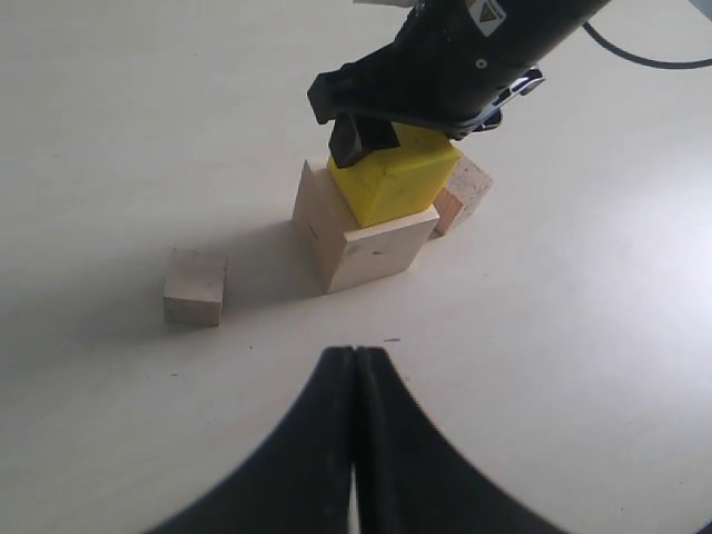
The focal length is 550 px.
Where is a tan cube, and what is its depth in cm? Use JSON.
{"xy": [352, 255], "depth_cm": 40.0}
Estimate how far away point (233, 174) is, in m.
0.489
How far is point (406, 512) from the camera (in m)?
0.062
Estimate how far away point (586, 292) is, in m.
0.506
